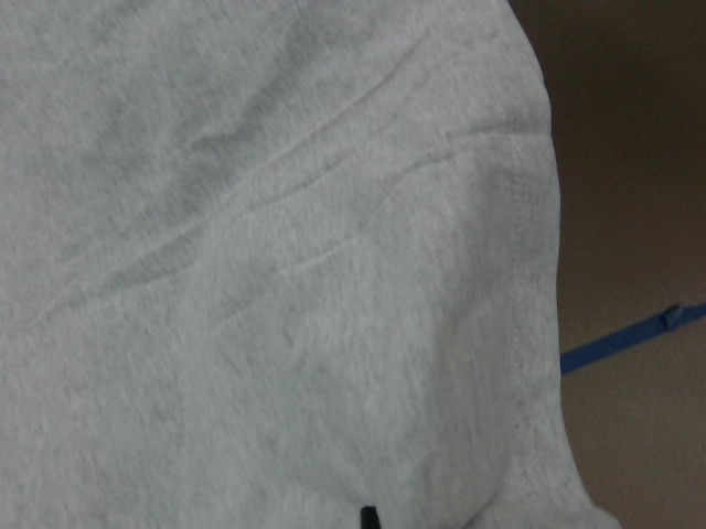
- the spot at (111, 22) depth value: 24.0 cm
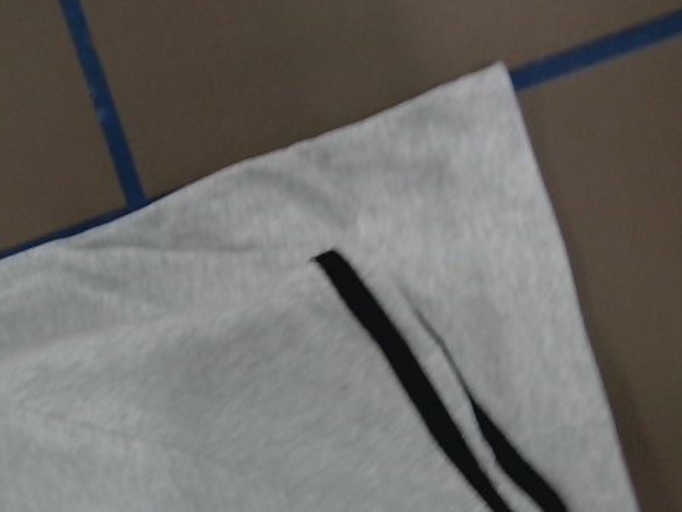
- the spot at (29, 339) depth value: 31.4 cm
